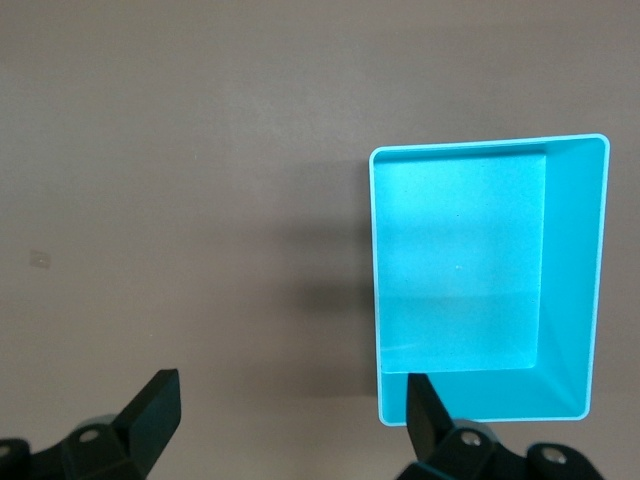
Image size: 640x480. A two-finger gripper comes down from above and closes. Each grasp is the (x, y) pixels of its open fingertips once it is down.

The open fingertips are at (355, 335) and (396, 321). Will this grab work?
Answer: Yes

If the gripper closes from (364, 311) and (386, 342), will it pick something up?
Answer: No

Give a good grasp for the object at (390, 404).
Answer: [[364, 328], [386, 323]]

